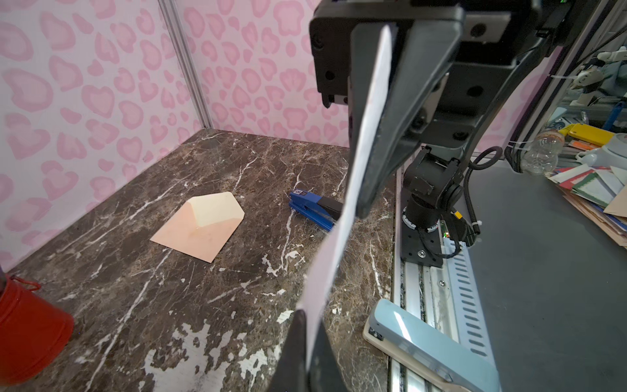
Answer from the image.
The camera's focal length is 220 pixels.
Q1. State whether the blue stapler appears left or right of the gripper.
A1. Right

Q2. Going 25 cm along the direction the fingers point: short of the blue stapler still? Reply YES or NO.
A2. YES

